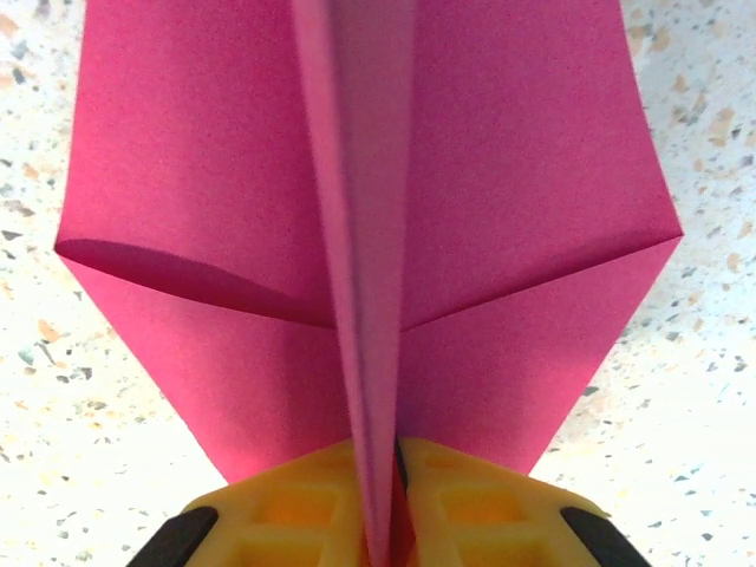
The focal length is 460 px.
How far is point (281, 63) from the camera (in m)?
0.07
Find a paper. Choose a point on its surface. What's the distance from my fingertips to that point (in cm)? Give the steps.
Where the fingertips would meet: at (386, 460), depth ≈ 9.3 cm
Paper: at (474, 136), depth ≈ 7.1 cm
Forward = object depth - fingertip depth = 7.1 - 9.3 = -2.2 cm
Right of the fingertips ≈ 1.3 cm
Down from the fingertips ≈ -5.8 cm
Distance = sqrt(forward^2 + right^2 + down^2) = sqrt((-2.2)^2 + 1.3^2 + (-5.8)^2) = 6.3 cm
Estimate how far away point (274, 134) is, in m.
0.07
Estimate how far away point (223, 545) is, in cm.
5.5
